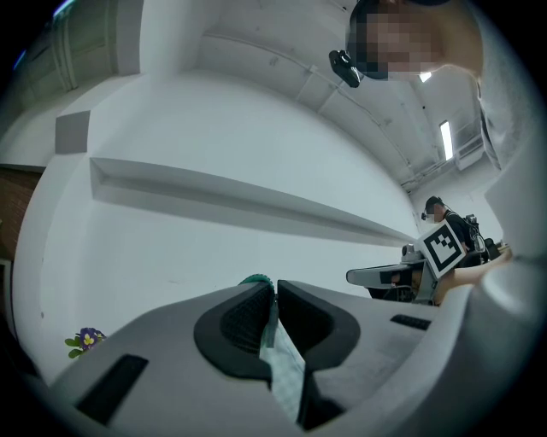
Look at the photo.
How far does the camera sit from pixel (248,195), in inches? 25.8 in
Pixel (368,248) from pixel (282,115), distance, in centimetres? 148.8 cm
